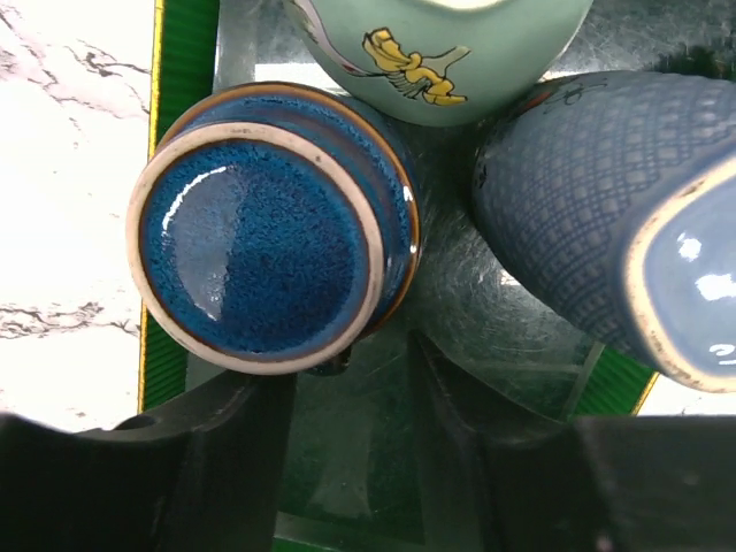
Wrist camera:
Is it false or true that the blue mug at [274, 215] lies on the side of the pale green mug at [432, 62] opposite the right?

True

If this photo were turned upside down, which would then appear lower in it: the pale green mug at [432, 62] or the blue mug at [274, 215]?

The pale green mug

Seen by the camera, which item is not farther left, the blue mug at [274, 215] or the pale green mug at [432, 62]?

The pale green mug

